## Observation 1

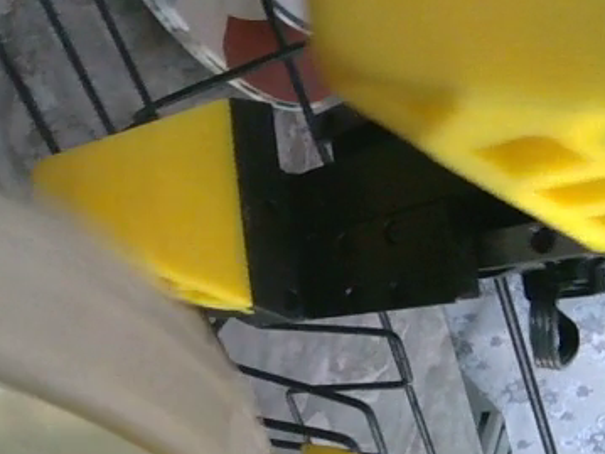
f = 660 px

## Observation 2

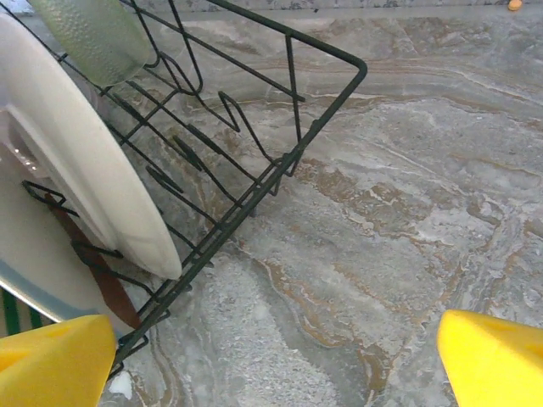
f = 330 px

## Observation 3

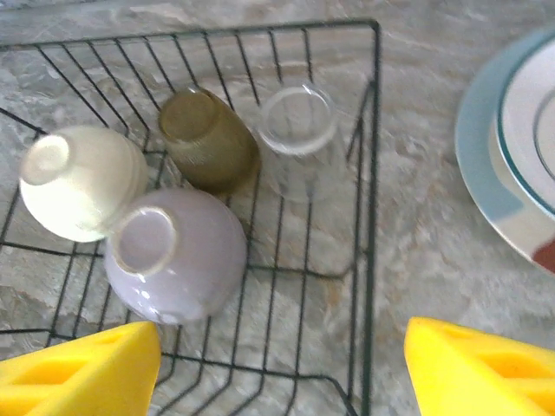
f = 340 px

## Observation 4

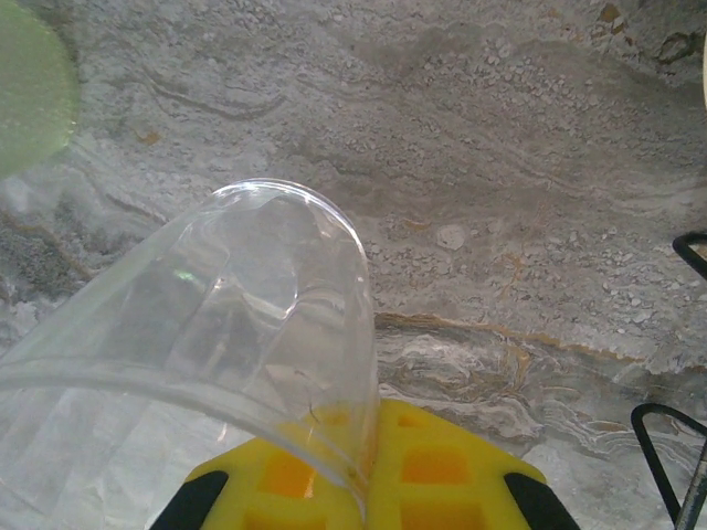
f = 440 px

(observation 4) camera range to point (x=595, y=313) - 17.1 centimetres
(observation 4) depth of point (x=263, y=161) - 16.1 centimetres
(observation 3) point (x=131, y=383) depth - 7.8 centimetres
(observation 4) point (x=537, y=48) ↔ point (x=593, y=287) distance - 9.0 centimetres
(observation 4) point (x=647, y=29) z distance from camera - 13.2 centimetres
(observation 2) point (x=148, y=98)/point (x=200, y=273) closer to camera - point (x=200, y=273)
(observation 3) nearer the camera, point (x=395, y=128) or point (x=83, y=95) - point (x=395, y=128)
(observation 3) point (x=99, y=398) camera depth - 6.5 centimetres
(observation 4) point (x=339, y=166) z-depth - 15.9 centimetres
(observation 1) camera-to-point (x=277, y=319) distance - 18.6 centimetres
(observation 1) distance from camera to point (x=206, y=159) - 17.4 centimetres
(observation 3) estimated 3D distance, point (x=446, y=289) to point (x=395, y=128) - 15.4 centimetres
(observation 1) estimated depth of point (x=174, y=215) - 16.4 centimetres
